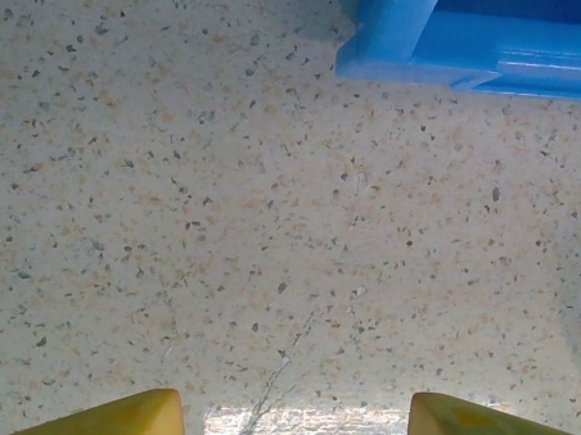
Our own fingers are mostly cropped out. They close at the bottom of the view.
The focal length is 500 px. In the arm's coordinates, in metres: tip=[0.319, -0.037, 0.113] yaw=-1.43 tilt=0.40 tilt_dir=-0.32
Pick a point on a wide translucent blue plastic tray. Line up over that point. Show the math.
Wide translucent blue plastic tray: pixel (417, 5)
Spot straight below the gripper: (247, 295)
Gap right in the picture ~ 0.035 m
Gap up in the picture ~ 0.086 m
Picture right, in the arm's axes = (cos(yaw), sin(yaw)) = (cos(-1.43), sin(-1.43)) = (0.140, -0.990)
Picture up, in the arm's axes = (-sin(yaw), cos(yaw)) = (0.990, 0.140)
Move = gap right * picture right + gap up * picture up = 0.035 * (0.140, -0.990) + 0.086 * (0.990, 0.140) = (0.090, -0.023) m
Goal = tip + move = (0.319, -0.037) + (0.090, -0.023) = (0.409, -0.060) m
Length of the move = sqrt(0.090**2 + (-0.023)**2) = 0.093 m
Lined up before moving (within 0.02 m)? 0.093 >= 0.02, so no
